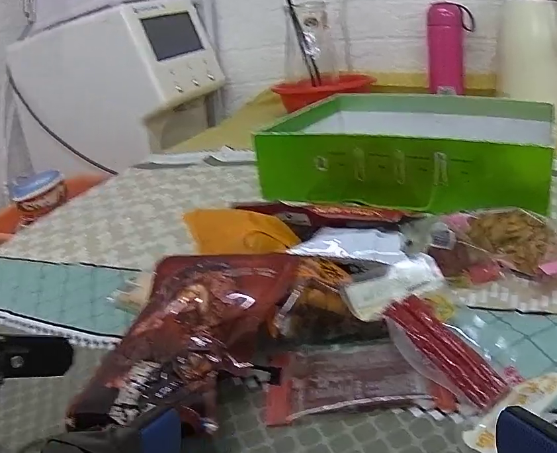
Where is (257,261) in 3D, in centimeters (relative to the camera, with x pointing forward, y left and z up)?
(28.5, 1.2, -2.0)

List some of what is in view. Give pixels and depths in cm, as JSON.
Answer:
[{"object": "orange packet", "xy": [233, 229], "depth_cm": 31.6}, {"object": "empty green box", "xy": [405, 163], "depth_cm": 40.8}, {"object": "large dark red foil bag", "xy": [200, 332], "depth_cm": 25.2}]

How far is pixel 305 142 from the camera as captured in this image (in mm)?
450

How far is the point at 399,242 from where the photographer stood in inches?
12.28

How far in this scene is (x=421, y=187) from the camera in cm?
41.0

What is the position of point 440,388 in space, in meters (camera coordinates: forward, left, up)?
(0.218, -0.077, -0.077)

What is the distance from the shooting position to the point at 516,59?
2.300 feet

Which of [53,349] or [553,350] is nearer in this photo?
[53,349]

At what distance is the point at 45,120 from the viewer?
3.332 ft

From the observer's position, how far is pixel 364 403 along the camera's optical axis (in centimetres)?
21.8

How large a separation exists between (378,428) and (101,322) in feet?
0.71

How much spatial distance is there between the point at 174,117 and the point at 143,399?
0.83 metres

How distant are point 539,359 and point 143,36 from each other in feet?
2.80

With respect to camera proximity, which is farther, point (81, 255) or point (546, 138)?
point (546, 138)

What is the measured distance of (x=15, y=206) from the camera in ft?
2.95

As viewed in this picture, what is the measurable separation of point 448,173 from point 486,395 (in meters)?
0.23

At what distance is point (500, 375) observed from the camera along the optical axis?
213mm

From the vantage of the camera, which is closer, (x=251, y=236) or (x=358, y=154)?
(x=251, y=236)
